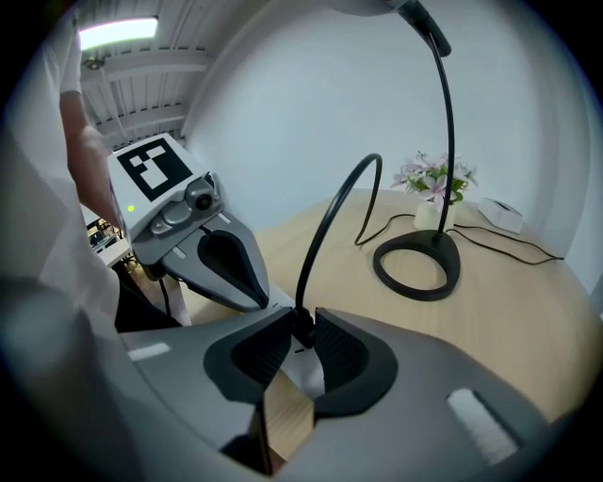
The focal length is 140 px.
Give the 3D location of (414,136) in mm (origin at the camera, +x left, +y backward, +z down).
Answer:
(-560, -509, -509)

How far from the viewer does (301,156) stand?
1000 millimetres

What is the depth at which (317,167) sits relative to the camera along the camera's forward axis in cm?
95.9

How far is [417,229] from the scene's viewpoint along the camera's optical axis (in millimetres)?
301

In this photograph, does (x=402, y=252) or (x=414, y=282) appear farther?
(x=402, y=252)

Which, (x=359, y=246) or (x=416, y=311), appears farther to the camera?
(x=359, y=246)

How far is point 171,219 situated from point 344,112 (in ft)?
3.259

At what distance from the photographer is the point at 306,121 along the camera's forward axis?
83.5cm

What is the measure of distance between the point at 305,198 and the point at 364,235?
912 mm

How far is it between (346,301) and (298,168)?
3.645 ft

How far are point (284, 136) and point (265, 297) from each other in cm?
125.7

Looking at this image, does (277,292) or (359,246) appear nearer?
(277,292)

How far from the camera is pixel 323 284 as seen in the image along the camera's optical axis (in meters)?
0.213

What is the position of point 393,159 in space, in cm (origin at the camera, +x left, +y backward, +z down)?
(-49.2, -63.2, -42.7)

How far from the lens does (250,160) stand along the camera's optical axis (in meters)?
1.419

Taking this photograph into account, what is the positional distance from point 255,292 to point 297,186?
1149 mm

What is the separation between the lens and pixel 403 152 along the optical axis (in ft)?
1.908

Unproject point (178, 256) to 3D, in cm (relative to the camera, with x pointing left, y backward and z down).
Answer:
(10.8, -10.1, 1.6)

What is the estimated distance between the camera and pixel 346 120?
67.9cm

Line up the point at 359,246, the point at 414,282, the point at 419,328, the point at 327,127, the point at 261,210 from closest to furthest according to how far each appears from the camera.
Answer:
the point at 419,328, the point at 414,282, the point at 359,246, the point at 327,127, the point at 261,210

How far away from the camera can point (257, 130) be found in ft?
3.785

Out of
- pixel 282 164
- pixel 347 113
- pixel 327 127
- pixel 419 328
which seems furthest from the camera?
pixel 282 164

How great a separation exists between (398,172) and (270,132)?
1073mm
